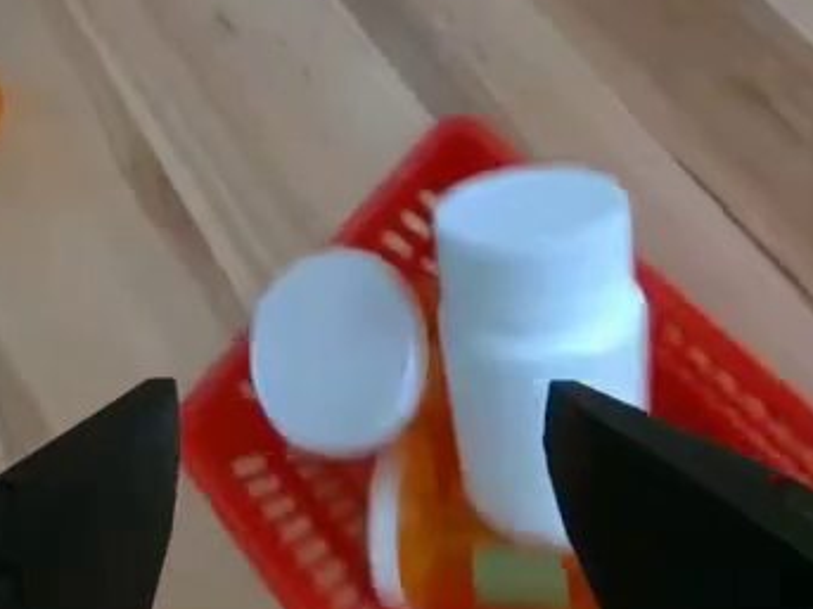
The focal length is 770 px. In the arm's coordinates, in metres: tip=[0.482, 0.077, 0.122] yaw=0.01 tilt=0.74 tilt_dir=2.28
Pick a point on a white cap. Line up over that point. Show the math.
White cap: at (337, 325)
Going straight down, the gripper lands at: (480, 411)
Offset right in the picture: about -0.032 m
Offset up in the picture: about 0.019 m
Picture right, in the arm's axes = (cos(yaw), sin(yaw)) = (cos(0.01), sin(0.01)) = (1.000, 0.010)
Picture up, in the arm's axes = (-sin(yaw), cos(yaw)) = (-0.010, 1.000)
Move = offset right * picture right + offset up * picture up = -0.032 * (1.000, 0.010) + 0.019 * (-0.010, 1.000) = (-0.032, 0.019) m
Target = tip + move = (0.482, 0.077) + (-0.032, 0.019) = (0.450, 0.096) m
Distance to move = sqrt((-0.032)^2 + 0.019^2) = 0.037 m
Lined up before the move (within 0.02 m)? 0.037 >= 0.02, so no
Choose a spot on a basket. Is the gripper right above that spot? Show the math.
Basket: at (290, 496)
Going straight down, the gripper lands at: (480, 411)
Offset right in the picture: about -0.061 m
Offset up in the picture: about -0.021 m
Picture right, in the arm's axes = (cos(yaw), sin(yaw)) = (cos(0.01), sin(0.01)) = (1.000, 0.010)
Picture up, in the arm's axes = (-sin(yaw), cos(yaw)) = (-0.010, 1.000)
Move = offset right * picture right + offset up * picture up = -0.061 * (1.000, 0.010) + (-0.021) * (-0.010, 1.000) = (-0.061, -0.022) m
Target = tip + move = (0.482, 0.077) + (-0.061, -0.022) = (0.421, 0.055) m
Distance to move = sqrt((-0.061)^2 + (-0.022)^2) = 0.065 m
Lined up (within 0.02 m)? 0.065 >= 0.02, so no
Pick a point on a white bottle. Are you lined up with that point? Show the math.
White bottle: at (541, 299)
Going straight down, the gripper lands at: (480, 411)
Offset right in the picture: about 0.016 m
Offset up in the picture: about 0.019 m
Picture right, in the arm's axes = (cos(yaw), sin(yaw)) = (cos(0.01), sin(0.01)) = (1.000, 0.010)
Picture up, in the arm's axes = (-sin(yaw), cos(yaw)) = (-0.010, 1.000)
Move = offset right * picture right + offset up * picture up = 0.016 * (1.000, 0.010) + 0.019 * (-0.010, 1.000) = (0.016, 0.019) m
Target = tip + move = (0.482, 0.077) + (0.016, 0.019) = (0.498, 0.096) m
Distance to move = sqrt(0.016^2 + 0.019^2) = 0.025 m
Lined up (within 0.02 m)? 0.025 >= 0.02, so no
